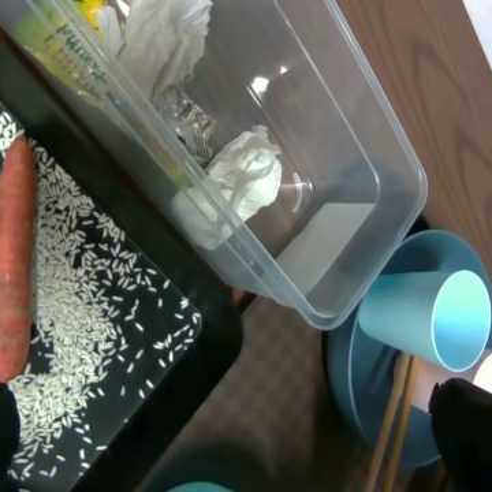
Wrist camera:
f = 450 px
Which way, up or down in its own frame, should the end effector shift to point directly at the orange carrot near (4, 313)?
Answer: down
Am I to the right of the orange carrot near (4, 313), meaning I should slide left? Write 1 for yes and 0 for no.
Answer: 1
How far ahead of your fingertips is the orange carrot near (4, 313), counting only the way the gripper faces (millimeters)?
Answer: 117 millimeters
